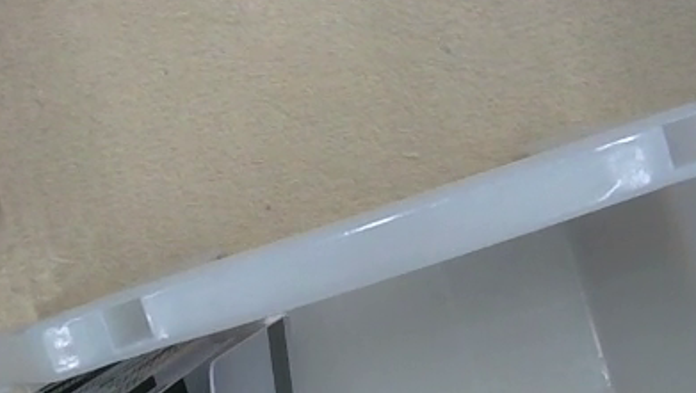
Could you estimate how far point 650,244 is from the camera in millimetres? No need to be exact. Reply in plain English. Somewhere near 202 millimeters.
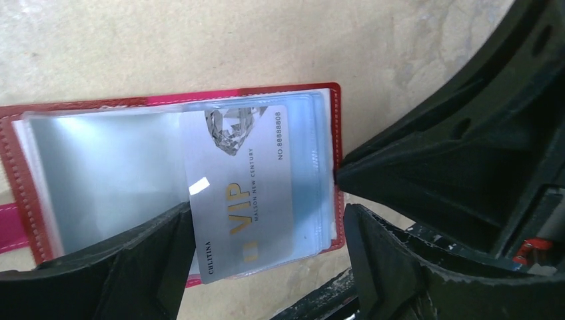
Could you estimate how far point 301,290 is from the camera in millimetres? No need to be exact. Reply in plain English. Somewhere near 188 millimeters.
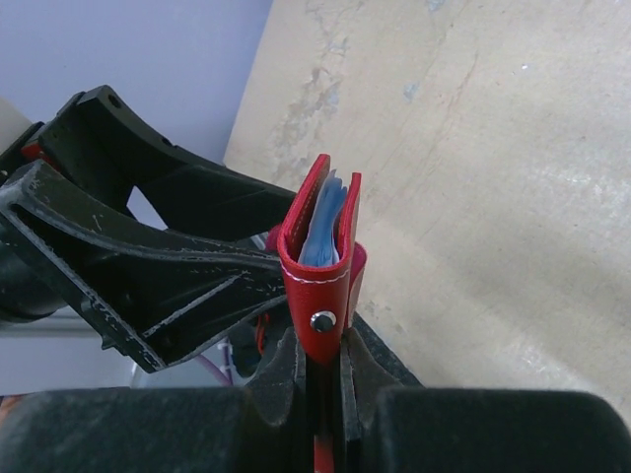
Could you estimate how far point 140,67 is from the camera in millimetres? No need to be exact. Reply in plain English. Somewhere near 572 millimeters.
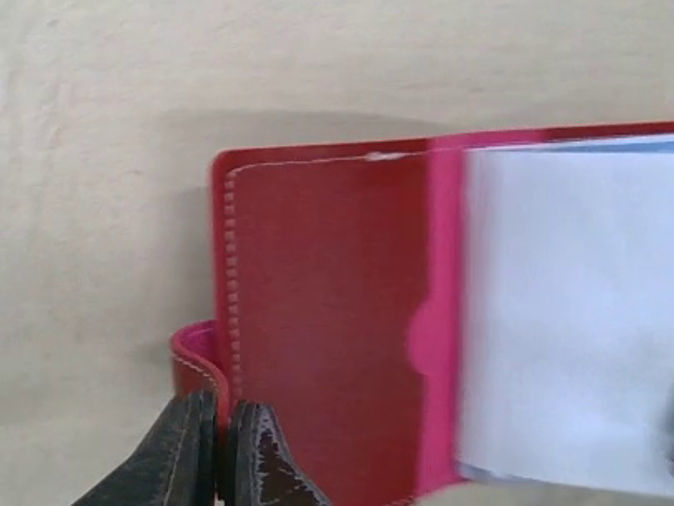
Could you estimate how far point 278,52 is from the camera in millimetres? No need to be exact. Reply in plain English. Somewhere near 185 millimeters.
